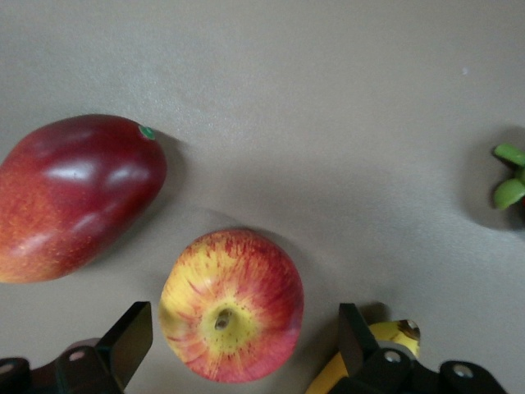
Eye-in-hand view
**is the apple at x=231, y=304 over 0.09 m wide**
No

